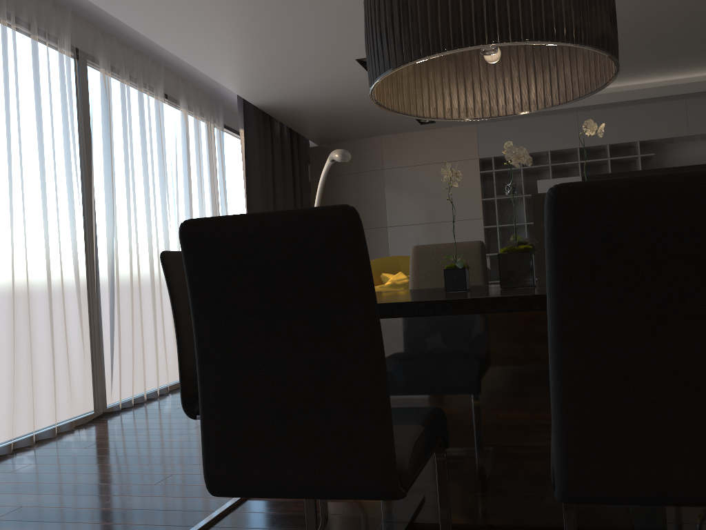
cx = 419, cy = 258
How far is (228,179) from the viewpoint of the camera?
20.3 ft

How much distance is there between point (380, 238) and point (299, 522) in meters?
5.35

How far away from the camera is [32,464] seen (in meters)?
3.05

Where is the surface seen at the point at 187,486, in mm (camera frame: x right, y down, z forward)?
(-972, 954, 2541)

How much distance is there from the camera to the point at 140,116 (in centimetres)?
467

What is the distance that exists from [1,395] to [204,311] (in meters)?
2.81

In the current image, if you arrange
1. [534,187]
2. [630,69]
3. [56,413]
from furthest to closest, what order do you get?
[534,187] > [630,69] > [56,413]

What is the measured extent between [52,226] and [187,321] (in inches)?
88.1

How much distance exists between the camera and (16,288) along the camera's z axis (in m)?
3.41

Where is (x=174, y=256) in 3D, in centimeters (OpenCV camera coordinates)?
(-85, -1, 210)

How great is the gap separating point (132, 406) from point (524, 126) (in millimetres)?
4879

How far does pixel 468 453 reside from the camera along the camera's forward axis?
1951mm

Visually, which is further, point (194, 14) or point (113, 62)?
point (113, 62)

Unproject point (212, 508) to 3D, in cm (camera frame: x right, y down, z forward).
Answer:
(-78, 94, 227)

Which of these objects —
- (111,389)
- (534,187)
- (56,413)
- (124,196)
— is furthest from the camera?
(534,187)

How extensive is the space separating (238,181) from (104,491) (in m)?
4.51

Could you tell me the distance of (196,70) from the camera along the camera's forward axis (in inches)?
206

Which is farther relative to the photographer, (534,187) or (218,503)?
(534,187)

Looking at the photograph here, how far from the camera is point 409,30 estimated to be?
168 cm

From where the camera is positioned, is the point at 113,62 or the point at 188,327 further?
the point at 113,62

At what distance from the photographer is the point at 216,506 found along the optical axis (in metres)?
2.30

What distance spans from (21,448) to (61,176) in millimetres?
1630

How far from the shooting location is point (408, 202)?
23.7 feet
